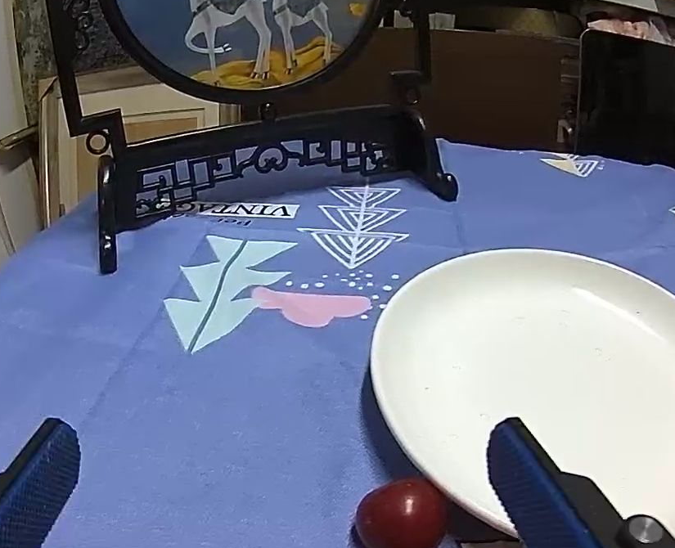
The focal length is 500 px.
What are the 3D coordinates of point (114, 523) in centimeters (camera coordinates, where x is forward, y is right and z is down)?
(21.1, -10.9, 12.5)

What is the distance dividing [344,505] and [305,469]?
0.101ft

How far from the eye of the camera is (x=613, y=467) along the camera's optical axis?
23.3cm

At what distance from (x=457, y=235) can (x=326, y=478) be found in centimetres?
30.0

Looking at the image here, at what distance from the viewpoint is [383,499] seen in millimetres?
198

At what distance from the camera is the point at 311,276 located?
1.359ft

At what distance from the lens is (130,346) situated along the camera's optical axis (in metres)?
0.335

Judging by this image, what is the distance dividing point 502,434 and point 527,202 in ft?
1.625

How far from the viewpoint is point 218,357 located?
32.7 cm

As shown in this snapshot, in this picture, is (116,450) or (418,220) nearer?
(116,450)

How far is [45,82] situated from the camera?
1.245 m

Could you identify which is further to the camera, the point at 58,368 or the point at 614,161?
the point at 614,161

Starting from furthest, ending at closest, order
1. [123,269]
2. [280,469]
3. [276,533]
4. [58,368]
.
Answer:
[123,269], [58,368], [280,469], [276,533]

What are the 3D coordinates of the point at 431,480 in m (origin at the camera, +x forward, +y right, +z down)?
(0.205, 0.043, 0.089)

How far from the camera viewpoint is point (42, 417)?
269mm

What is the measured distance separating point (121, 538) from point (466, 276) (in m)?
0.281

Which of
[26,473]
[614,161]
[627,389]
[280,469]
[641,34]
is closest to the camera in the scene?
[26,473]

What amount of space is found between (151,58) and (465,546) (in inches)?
18.50

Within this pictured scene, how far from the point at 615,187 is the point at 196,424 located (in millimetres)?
587

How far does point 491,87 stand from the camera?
1166 millimetres

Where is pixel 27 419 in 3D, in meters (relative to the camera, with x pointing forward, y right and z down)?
(0.265, -0.194, 0.093)

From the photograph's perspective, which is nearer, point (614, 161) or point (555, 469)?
point (555, 469)

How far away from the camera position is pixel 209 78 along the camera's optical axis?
0.465 metres
